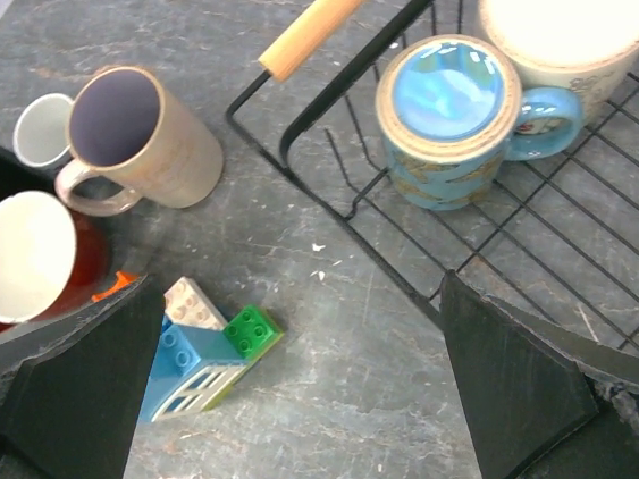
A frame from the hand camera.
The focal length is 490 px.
Compared with the jaws, the pink-beige mug located at x=115, y=115 is off to the left.
Lining my fingers up with the red mug located at x=38, y=258 takes a sideways move of 25 centimetres left.
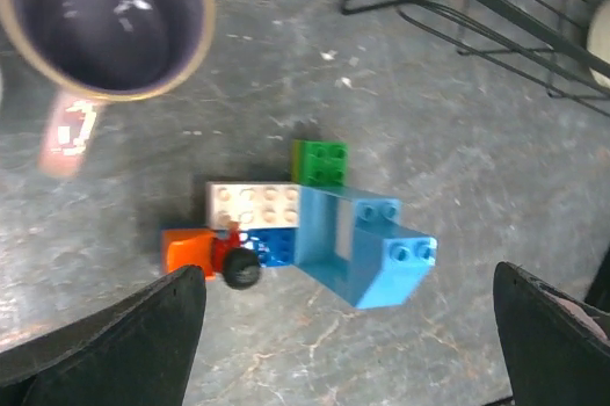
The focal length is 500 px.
Compared with the jaws, the dish rack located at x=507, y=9 is off to the right.
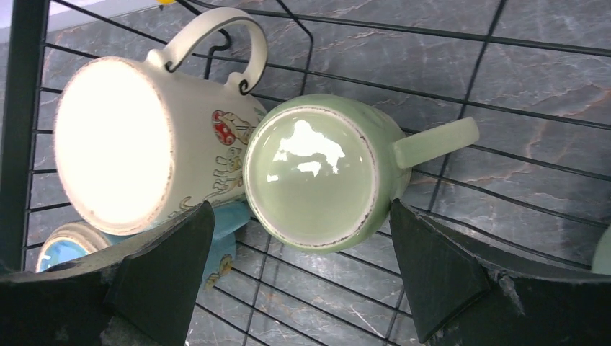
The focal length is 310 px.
Compared with the jaws, the pale green cup located at x=329, y=158 is off to the right.
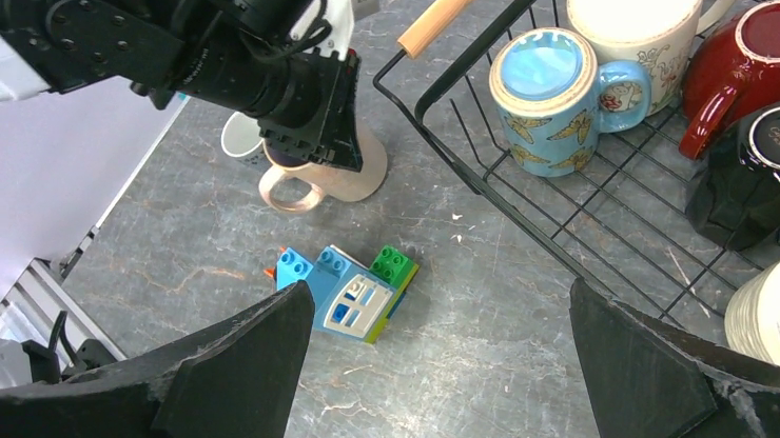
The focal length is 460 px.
Compared with the jaws, the dark red mug located at x=764, y=59 is off to the right.
